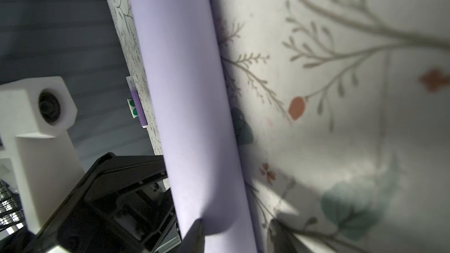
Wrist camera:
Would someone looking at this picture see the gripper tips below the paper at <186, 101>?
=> Yes.
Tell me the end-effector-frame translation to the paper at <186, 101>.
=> Go 0.02 metres to the left, 0.06 metres up and 0.01 metres forward.
